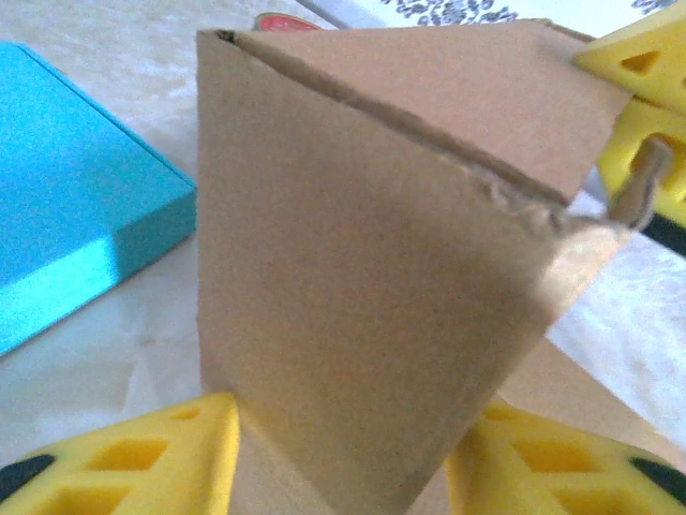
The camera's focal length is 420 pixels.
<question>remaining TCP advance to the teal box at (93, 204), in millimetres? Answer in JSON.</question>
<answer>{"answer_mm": 95}</answer>
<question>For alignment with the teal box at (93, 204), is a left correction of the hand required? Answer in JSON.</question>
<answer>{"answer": true}</answer>
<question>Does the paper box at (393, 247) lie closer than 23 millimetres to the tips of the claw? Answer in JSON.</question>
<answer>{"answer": false}</answer>
